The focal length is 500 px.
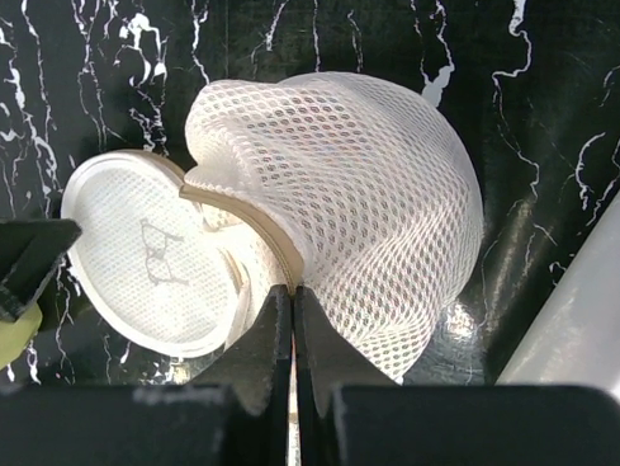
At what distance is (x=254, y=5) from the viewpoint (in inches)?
11.29

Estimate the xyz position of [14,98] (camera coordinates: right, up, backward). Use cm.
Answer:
(-22.2, 10.1, -36.6)

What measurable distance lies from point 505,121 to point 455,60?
42 mm

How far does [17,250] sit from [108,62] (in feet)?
0.448

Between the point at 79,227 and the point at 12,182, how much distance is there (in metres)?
0.091

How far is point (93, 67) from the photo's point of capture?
0.335m

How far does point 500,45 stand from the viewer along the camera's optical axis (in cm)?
25.4

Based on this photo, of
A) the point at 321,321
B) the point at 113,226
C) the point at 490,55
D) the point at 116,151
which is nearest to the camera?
the point at 321,321

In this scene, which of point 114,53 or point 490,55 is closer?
point 490,55

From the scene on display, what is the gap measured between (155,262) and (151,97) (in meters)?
0.120

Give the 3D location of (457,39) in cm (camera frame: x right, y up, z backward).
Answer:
(7.7, 10.0, -25.9)

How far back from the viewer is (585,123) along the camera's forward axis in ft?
0.830

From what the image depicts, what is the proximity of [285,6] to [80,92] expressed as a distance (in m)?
0.164

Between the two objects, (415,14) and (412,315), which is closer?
(412,315)

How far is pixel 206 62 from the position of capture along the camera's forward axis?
1.010ft

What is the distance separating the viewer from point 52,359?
1.481 ft

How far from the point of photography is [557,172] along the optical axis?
0.264 metres

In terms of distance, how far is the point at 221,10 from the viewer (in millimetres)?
294

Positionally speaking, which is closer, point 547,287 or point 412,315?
point 412,315

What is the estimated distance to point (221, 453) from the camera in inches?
1.39

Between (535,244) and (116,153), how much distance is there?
0.263 m

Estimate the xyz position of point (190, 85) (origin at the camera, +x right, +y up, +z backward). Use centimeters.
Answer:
(-7.6, 9.4, -31.6)

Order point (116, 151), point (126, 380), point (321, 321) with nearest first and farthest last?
1. point (321, 321)
2. point (116, 151)
3. point (126, 380)
